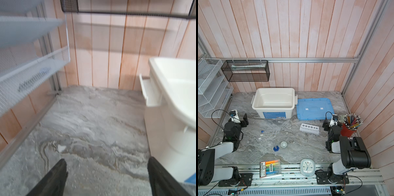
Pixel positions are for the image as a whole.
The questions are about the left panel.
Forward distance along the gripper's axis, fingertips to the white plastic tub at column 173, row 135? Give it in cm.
~5.5 cm.
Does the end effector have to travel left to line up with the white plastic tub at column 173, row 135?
No.
